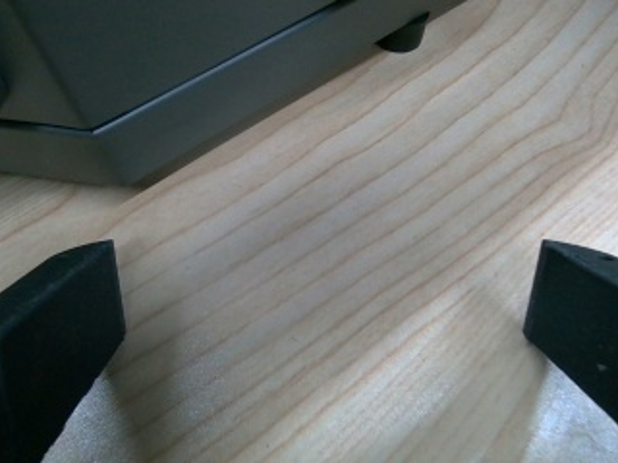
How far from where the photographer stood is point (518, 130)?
168 mm

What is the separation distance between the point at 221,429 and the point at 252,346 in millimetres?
22

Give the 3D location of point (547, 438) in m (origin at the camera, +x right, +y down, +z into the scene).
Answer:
(0.062, 0.054, 0.112)

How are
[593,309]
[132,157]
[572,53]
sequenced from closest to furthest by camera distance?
[593,309], [132,157], [572,53]

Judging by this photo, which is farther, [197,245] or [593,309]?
[197,245]

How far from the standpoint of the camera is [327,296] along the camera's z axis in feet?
0.414

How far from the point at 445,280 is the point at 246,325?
0.205ft

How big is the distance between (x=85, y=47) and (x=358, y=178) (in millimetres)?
93

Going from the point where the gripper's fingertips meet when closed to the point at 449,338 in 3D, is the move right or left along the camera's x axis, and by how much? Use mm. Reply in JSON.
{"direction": "right", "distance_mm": 39}

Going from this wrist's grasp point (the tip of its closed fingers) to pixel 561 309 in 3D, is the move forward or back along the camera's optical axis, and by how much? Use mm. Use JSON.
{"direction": "back", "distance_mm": 27}

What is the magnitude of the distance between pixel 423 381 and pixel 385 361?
11mm

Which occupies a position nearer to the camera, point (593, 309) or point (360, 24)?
point (593, 309)

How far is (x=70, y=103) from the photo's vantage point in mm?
93

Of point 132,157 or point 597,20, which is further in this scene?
point 597,20

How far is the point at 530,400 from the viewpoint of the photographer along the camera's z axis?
117 mm

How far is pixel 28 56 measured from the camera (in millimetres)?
82

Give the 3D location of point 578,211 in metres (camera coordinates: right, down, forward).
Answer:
(0.093, -0.007, 0.152)

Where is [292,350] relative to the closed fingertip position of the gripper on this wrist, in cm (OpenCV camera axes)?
(-0.6, 2.6, 0.3)

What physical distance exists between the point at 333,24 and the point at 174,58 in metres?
0.058

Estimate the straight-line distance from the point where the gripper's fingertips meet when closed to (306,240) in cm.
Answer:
2.2

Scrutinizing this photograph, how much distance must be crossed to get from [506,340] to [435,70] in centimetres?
11.5

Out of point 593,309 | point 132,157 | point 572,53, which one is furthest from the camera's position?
point 572,53

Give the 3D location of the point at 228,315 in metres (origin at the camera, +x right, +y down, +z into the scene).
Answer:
(-0.023, 0.024, 0.120)

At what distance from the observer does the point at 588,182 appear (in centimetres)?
15.9

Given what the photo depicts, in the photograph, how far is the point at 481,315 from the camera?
128 mm

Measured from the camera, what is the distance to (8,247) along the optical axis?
12.4cm

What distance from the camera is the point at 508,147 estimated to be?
0.536 ft
